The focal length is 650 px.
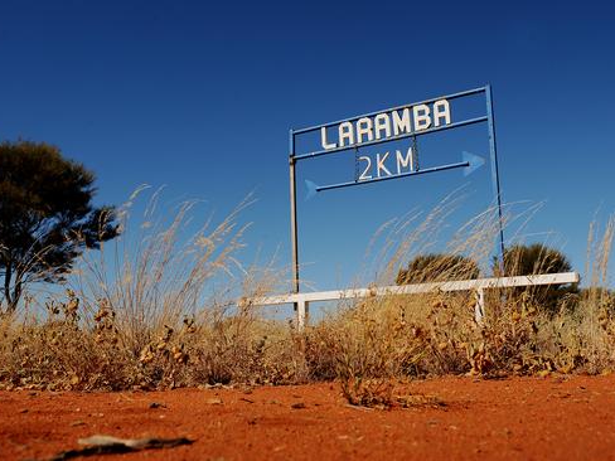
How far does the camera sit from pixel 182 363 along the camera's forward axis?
440 cm

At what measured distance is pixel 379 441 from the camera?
2247 millimetres

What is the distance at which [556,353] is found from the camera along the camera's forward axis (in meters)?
5.22

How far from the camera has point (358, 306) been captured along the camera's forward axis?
15.0 feet

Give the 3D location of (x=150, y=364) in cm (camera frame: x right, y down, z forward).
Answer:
(-113, 97, 471)

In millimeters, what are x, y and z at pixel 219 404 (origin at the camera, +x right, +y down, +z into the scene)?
(-442, 881, 3288)

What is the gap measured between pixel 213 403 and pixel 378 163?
7.52 metres

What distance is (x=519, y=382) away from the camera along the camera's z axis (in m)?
4.21

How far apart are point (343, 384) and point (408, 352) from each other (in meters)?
0.63

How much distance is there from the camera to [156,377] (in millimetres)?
4811

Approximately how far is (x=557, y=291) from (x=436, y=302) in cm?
599

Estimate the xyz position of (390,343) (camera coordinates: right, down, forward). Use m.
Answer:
(0.49, 0.67, 3.85)

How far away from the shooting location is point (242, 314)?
5187 mm

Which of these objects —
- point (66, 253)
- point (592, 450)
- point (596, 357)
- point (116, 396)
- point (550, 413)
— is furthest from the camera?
point (66, 253)

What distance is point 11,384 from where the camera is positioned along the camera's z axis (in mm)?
4798

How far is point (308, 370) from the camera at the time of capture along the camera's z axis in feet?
15.7

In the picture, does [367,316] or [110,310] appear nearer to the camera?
[367,316]

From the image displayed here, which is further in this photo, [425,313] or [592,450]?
[425,313]

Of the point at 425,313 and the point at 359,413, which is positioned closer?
the point at 359,413

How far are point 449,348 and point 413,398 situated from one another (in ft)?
5.59

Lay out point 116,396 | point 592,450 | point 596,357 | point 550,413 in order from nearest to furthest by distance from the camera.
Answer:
point 592,450
point 550,413
point 116,396
point 596,357

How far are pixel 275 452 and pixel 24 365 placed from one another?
3.85 meters

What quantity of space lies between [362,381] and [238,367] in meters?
1.67
